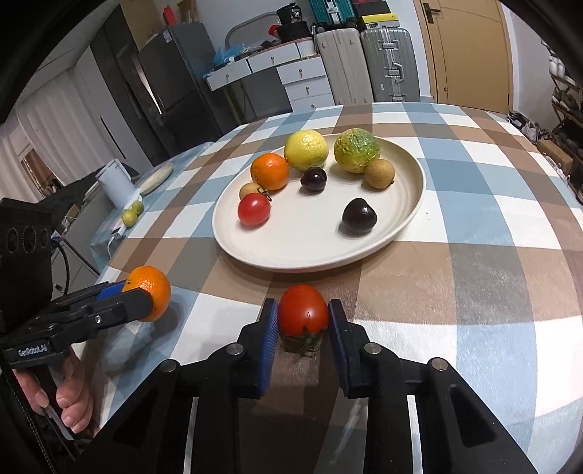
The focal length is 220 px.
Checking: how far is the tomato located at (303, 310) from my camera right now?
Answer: That's 11.1 cm.
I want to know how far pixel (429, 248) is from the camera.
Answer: That's 14.3 cm.
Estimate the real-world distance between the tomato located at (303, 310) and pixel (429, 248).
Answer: Close to 10.3 cm.
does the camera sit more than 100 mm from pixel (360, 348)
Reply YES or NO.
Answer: NO
